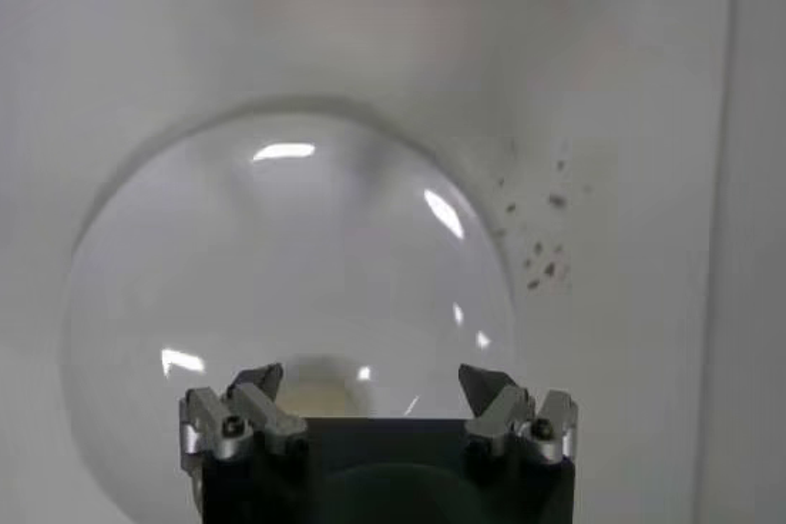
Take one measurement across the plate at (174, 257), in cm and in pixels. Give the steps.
Real span: about 30.4 cm
Opposite edges: (66, 377), (477, 216)
Span in pixels = sqrt((477 - 66)^2 + (377 - 216)^2) = 441 px
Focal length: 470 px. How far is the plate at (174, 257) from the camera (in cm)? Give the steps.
Distance from the camera = focal length * real span / span in pixels = 470 * 30.4 / 441 = 32.4 cm
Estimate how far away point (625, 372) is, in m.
0.391
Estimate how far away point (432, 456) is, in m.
0.147
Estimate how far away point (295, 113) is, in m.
0.348
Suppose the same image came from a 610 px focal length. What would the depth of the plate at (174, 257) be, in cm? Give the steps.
Distance from the camera = focal length * real span / span in pixels = 610 * 30.4 / 441 = 42.0 cm
